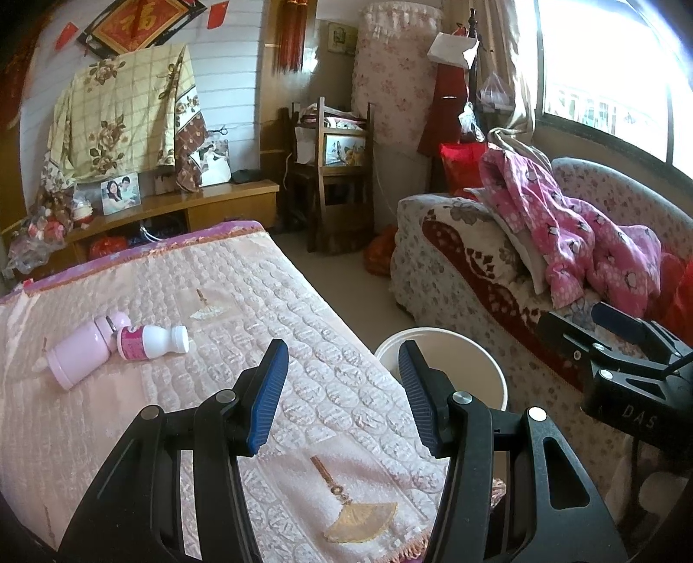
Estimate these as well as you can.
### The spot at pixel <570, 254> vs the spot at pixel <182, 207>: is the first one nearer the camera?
yes

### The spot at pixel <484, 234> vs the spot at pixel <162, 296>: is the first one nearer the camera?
no

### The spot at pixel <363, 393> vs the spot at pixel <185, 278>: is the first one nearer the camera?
yes

